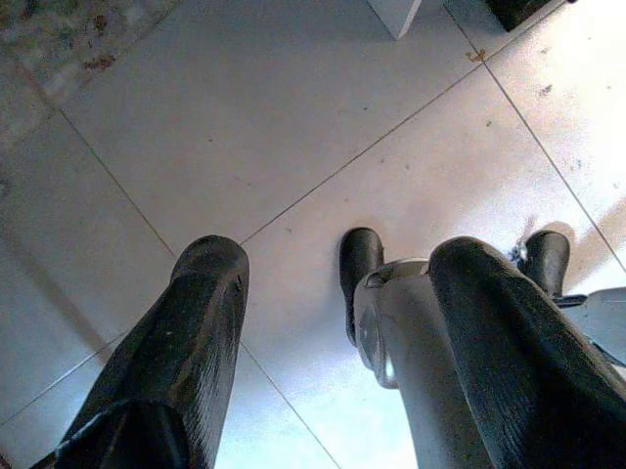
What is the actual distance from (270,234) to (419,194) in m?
0.243

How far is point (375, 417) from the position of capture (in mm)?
655

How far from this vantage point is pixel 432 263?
113mm

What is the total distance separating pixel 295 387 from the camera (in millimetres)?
661

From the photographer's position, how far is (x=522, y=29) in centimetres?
60.5

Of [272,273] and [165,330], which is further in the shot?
[272,273]

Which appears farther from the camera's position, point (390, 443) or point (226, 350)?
point (390, 443)

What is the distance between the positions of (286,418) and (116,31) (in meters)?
0.698

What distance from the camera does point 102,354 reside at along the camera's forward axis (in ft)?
2.227

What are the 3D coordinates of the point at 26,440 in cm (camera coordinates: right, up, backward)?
(-50.8, -36.3, -69.8)

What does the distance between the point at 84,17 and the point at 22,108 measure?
0.609 ft

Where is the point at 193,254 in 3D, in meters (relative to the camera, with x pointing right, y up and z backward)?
(-0.029, -0.005, -0.095)

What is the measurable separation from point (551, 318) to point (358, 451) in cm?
69.5

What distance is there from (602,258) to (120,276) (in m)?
0.774

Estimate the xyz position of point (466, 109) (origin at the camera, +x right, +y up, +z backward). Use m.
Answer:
(0.229, 0.190, -0.610)

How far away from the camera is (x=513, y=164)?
2.000ft

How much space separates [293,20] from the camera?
24.46 inches

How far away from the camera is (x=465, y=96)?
0.609m

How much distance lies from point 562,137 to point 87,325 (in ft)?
2.705

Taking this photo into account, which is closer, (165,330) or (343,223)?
(165,330)

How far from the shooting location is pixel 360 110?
62.0 centimetres
